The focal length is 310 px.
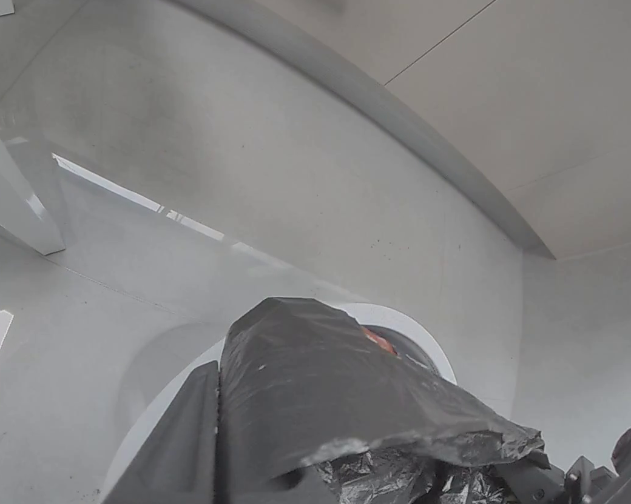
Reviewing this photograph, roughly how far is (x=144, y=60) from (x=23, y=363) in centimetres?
42.5

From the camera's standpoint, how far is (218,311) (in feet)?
1.203

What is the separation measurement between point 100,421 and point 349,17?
1.903 feet

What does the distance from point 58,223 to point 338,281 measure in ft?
1.275

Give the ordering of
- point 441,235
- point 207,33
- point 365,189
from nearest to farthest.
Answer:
point 207,33
point 365,189
point 441,235

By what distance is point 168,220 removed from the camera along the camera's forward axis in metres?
0.342

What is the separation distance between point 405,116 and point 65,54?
0.585 m

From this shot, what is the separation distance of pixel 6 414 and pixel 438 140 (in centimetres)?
80.1

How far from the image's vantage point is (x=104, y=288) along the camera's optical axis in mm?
287

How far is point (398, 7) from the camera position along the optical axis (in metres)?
0.337

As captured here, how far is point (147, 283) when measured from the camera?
318 millimetres

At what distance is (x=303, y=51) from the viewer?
1.563ft

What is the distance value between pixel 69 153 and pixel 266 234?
274 millimetres

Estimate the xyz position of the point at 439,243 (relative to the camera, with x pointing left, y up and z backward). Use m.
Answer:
(-0.261, 0.013, -0.671)

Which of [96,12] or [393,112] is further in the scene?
[393,112]

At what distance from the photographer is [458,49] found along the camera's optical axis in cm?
38.1

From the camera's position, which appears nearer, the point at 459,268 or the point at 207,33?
the point at 207,33

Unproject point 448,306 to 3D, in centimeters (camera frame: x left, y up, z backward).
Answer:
(-27.5, -11.3, -65.9)

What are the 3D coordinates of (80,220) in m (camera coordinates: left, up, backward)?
(0.254, 0.029, -0.277)

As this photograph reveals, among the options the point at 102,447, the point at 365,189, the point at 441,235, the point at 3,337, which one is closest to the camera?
the point at 3,337

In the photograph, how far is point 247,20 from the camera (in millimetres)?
424

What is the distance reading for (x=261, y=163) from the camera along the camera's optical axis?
436mm

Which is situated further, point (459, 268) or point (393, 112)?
point (459, 268)
